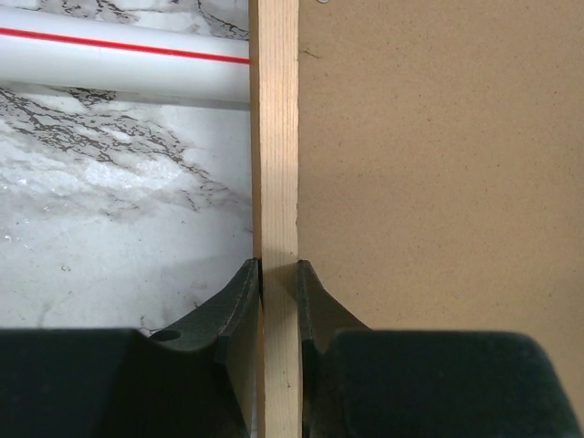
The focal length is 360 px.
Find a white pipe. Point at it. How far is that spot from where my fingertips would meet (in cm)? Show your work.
Where the fingertips would meet: pixel (278, 268), depth ≈ 14.9 cm
White pipe: pixel (47, 49), depth ≈ 12.6 cm
Ahead = object depth - fingertip depth = 12.6 - 14.9 = -2.3 cm
Right of the fingertips ≈ -8.1 cm
Down from the fingertips ≈ -8.1 cm
Total distance = √(ahead² + right² + down²) = √((-2.3)² + (-8.1)² + (-8.1)²) = 11.7 cm
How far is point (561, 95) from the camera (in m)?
0.18
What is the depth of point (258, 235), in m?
0.15
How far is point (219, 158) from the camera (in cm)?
17.0
